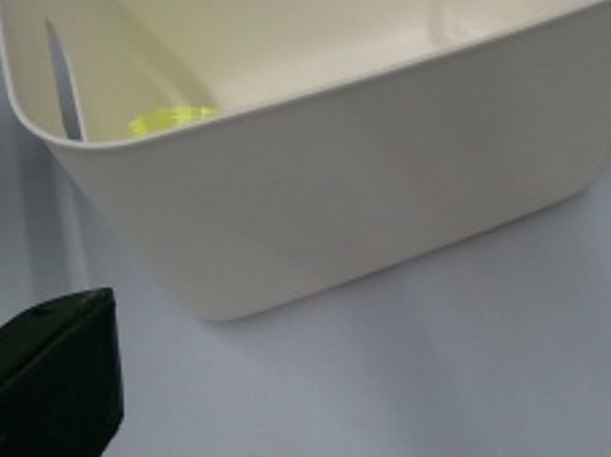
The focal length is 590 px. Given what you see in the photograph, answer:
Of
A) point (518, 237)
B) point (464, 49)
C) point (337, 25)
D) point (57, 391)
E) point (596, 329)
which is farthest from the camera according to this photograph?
point (337, 25)

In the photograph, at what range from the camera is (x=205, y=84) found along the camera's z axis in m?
0.378

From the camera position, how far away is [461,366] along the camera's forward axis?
0.274 m

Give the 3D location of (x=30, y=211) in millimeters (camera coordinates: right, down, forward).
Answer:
(-160, -10, 355)

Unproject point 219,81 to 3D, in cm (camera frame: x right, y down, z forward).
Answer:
(-5.3, -9.2, 37.9)

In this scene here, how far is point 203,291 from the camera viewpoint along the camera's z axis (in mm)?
264

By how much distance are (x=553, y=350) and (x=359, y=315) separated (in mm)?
96

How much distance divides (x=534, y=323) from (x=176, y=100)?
0.814 feet

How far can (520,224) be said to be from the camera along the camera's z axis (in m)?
0.313

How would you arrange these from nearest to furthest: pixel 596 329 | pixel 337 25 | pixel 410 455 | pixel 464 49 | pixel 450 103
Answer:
pixel 464 49 → pixel 450 103 → pixel 410 455 → pixel 596 329 → pixel 337 25

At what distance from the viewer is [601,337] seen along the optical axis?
0.274 metres

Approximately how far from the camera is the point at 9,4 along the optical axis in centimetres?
22.3

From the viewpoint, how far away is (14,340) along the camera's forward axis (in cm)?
6.9

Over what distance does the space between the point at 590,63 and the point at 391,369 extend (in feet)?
0.519

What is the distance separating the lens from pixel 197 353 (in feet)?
0.965

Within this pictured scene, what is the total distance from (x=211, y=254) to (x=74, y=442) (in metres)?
0.167

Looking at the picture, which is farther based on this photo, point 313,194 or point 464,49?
point 313,194

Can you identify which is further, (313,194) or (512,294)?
(512,294)

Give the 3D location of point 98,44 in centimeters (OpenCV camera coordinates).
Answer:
(-10.7, -9.5, 31.8)

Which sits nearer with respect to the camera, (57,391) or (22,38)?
(57,391)

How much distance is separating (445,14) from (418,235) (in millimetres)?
183

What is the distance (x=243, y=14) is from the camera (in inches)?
14.13

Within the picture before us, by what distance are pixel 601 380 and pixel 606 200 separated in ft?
0.350
